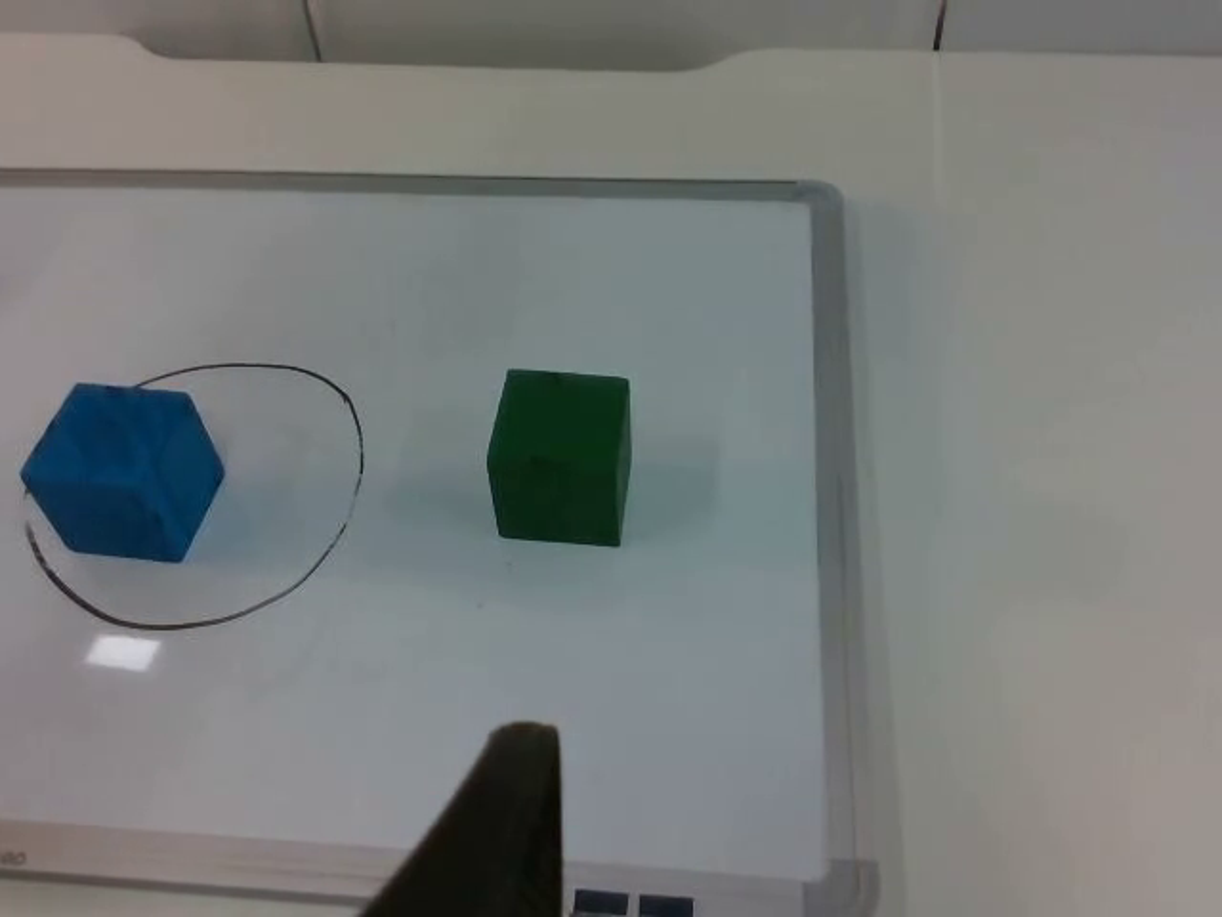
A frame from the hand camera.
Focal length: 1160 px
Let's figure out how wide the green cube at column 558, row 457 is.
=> To grasp the green cube at column 558, row 457, the gripper must open about 5.4 centimetres.
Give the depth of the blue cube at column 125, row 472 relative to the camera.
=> Along the camera's viewing axis, the blue cube at column 125, row 472 is 43.9 centimetres out.
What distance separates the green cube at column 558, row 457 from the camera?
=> The camera is separated from the green cube at column 558, row 457 by 43.2 centimetres.
